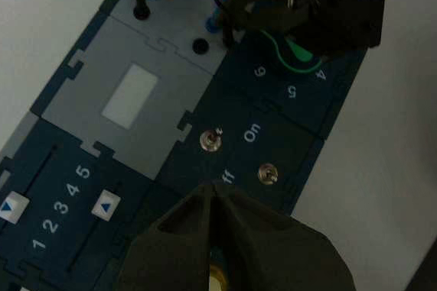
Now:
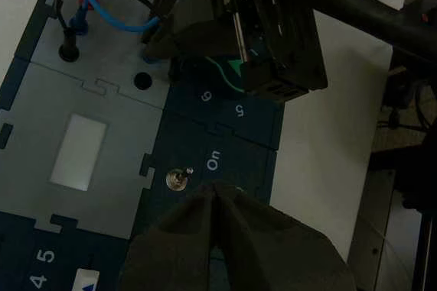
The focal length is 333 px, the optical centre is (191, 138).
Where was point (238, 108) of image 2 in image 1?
[291, 89]
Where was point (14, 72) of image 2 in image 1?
[95, 21]
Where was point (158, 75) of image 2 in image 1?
[216, 44]
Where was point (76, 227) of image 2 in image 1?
[112, 156]
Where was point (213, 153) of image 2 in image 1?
[253, 126]
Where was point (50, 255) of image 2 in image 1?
[86, 172]
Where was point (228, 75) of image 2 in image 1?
[283, 52]
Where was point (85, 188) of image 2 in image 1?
[127, 127]
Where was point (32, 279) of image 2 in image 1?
[68, 186]
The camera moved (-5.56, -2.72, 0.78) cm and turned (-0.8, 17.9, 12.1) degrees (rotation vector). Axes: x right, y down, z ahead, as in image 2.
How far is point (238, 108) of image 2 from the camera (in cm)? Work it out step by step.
Same point in image 1: (291, 89)
Lens distortion: small
Without the rotation = (291, 89) rotated by (0.8, -17.9, -12.1) degrees = (173, 78)
Disparity in x = 173 - 238 = -65 px
Pixels from centre = 173 - 191 = -18 px
Depth = (focal length × move right - pixels from centre × move ahead) / disparity = (333 × (-5.56) - (-18) × 0.78) / (-65) = (-1851.48 - (-14.04)) / (-65) = -1837.44 / (-65) = 28.3 cm
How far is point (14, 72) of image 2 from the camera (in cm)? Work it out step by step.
Same point in image 1: (95, 21)
Lens distortion: small
Without the rotation = (95, 21) rotated by (0.8, -17.9, -12.1) degrees = (-63, 34)
Disparity in x = -63 - 14 = -77 px
Pixels from centre = -63 - 191 = -254 px
Depth = (focal length × move right - pixels from centre × move ahead) / disparity = (333 × (-5.56) - (-254) × 0.78) / (-77) = (-1851.48 - (-198.12)) / (-77) = -1653.36 / (-77) = 21.5 cm
